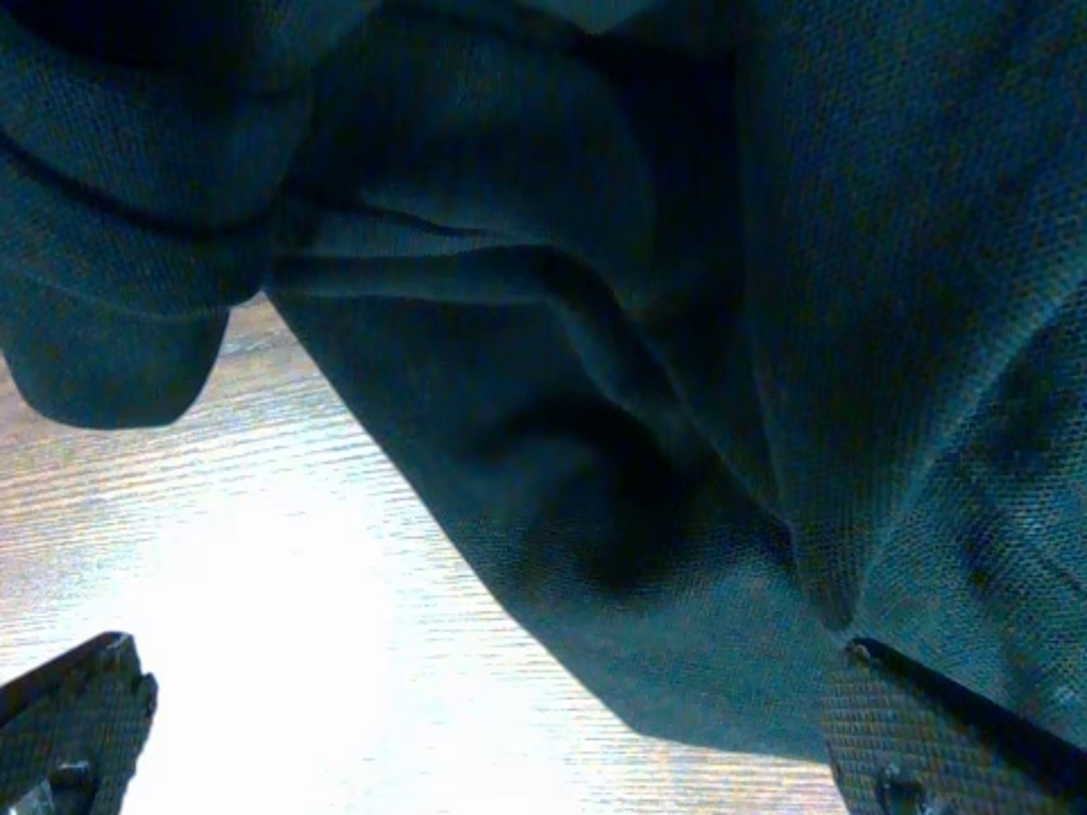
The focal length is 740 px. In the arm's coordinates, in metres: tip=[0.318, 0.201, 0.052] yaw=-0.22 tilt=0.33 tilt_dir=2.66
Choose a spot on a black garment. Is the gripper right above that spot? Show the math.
Black garment: at (891, 342)
Where the gripper would land: (571, 498)
Error right in the picture ~ 0.043 m
Error up in the picture ~ 0.042 m
Picture right, in the arm's axes = (cos(yaw), sin(yaw)) = (cos(-0.22), sin(-0.22)) = (0.976, -0.218)
Picture up, in the arm's axes = (-sin(yaw), cos(yaw)) = (0.218, 0.976)
Move = error right * picture right + error up * picture up = 0.043 * (0.976, -0.218) + 0.042 * (0.218, 0.976) = (0.051, 0.032) m
Goal = tip + move = (0.318, 0.201) + (0.051, 0.032) = (0.369, 0.233) m
Distance to move = sqrt(0.051**2 + 0.032**2) = 0.060 m
Lined up (within 0.02 m)? 0.060 >= 0.02, so no
